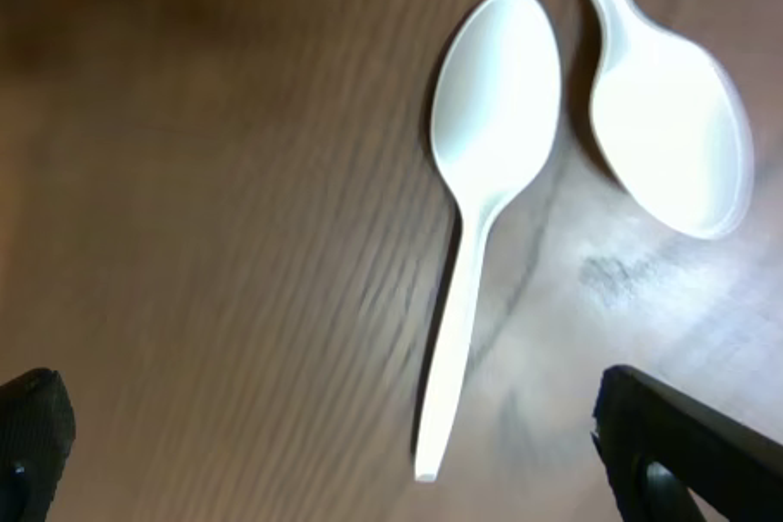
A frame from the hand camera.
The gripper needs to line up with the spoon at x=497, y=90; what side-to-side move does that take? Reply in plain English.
Best guess: 5.1cm right.

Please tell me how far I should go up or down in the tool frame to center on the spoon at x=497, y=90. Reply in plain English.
It's 3.5cm up.

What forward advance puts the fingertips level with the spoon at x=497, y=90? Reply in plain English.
9.2cm ahead.

